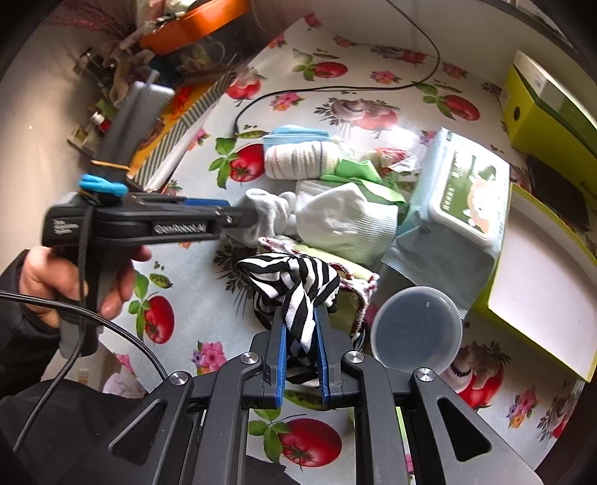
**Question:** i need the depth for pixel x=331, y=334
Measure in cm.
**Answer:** 9.2 cm, roughly.

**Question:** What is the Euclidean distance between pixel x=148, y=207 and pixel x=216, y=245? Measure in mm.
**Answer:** Just about 162 mm.

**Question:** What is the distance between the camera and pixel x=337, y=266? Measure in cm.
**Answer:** I'd estimate 17.3 cm.

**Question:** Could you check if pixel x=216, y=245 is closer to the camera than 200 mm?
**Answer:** No.

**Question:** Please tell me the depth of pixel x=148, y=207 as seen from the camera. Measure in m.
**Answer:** That's 0.111 m.

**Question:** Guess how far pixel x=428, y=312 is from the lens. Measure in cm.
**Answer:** 14.1 cm from the camera.

